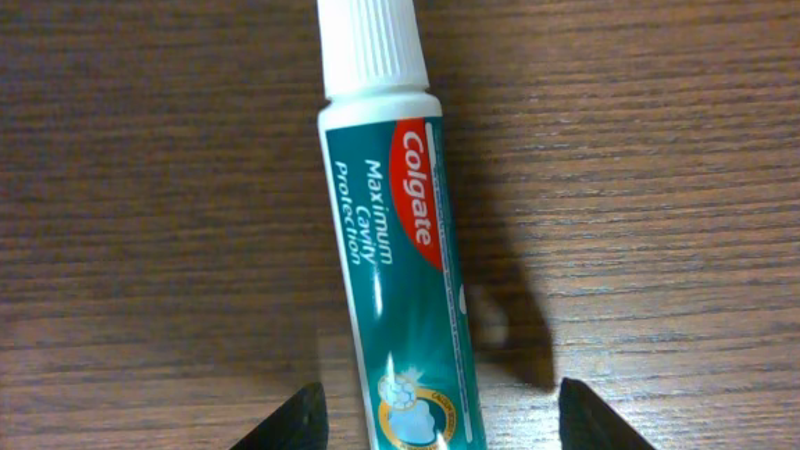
What planar move lines the claw up with the toothpaste tube seen at (x=396, y=259), no forward motion? Reply in plain English. Answer: 0.6 cm left and 3.7 cm up, roughly.
